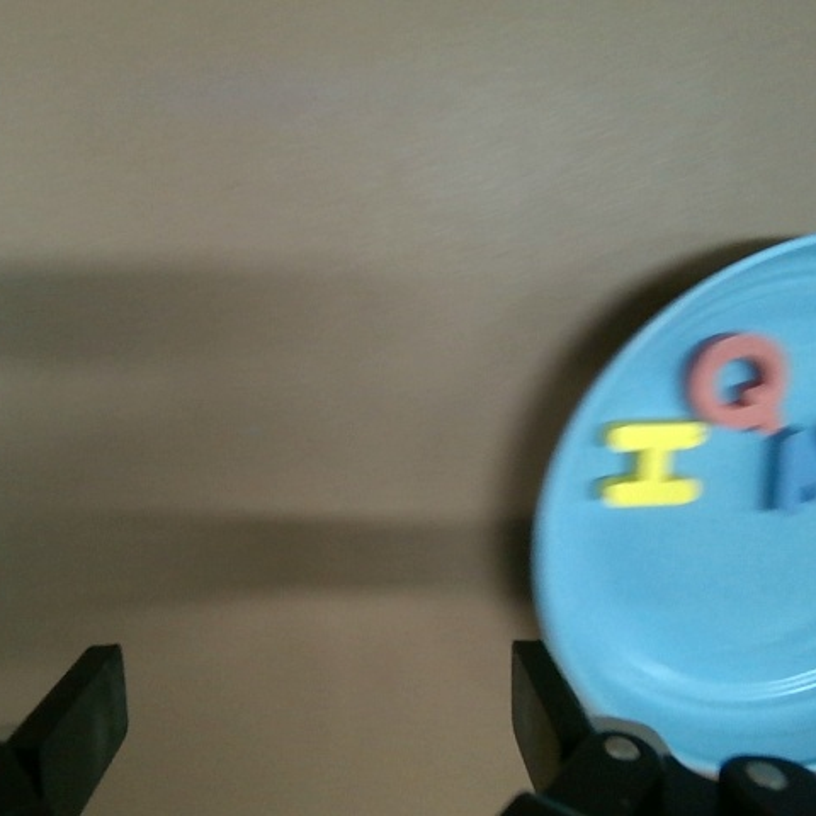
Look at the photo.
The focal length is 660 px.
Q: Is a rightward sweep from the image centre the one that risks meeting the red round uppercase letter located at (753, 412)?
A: yes
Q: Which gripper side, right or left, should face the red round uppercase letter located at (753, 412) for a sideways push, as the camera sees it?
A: right
